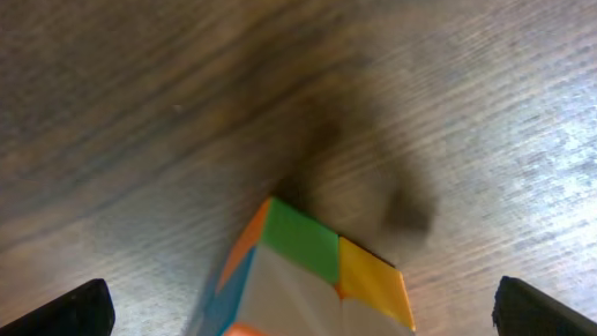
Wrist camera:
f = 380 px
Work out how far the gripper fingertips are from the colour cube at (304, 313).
11 millimeters
